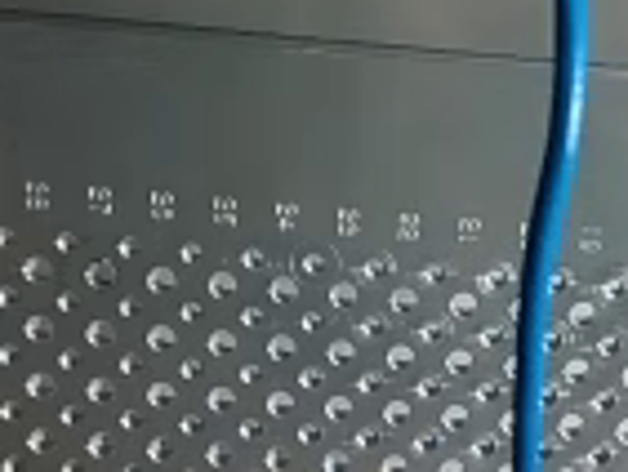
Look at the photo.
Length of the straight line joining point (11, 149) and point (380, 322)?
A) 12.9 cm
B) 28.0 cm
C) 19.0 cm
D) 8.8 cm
A
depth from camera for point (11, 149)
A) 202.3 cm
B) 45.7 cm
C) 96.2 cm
B
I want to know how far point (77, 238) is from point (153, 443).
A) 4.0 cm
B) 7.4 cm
B
